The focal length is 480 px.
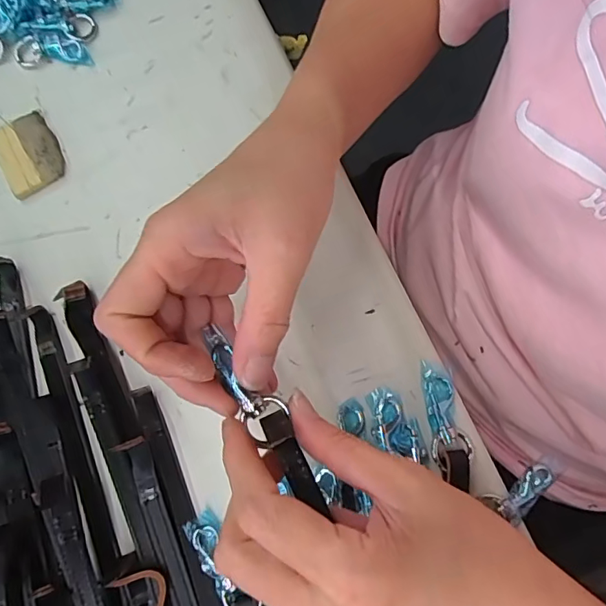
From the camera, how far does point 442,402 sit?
0.26 metres

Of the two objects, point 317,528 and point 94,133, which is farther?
point 94,133

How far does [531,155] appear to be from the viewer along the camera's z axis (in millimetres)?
234

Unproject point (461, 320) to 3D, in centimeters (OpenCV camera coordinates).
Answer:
(11.2, 1.3, 33.9)

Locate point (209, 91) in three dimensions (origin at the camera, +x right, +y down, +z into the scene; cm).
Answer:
(-6.4, -14.4, 33.6)

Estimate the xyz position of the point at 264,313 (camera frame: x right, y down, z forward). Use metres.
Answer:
(-0.016, 0.005, 0.195)

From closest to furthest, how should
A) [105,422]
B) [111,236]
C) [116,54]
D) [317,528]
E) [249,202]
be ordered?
[317,528] < [249,202] < [105,422] < [111,236] < [116,54]

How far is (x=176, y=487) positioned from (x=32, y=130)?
256 millimetres

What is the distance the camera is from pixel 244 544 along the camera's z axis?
0.562 ft

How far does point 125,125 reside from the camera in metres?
0.33

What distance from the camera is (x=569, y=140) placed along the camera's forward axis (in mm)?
218

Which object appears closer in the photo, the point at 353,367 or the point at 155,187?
the point at 353,367

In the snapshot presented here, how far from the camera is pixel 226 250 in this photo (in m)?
0.20

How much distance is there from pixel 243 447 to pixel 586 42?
21.6cm

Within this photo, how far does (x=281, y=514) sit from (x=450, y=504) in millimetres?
68

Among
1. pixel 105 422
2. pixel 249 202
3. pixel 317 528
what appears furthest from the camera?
pixel 105 422

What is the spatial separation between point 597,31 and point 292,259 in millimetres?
153

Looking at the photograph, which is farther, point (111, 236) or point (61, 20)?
point (61, 20)

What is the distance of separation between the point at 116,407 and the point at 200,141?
18.0 centimetres

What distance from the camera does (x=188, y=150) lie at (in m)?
0.33

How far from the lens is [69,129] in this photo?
13.27 inches

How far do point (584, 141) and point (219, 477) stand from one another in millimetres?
248

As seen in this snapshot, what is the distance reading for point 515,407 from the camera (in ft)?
1.12
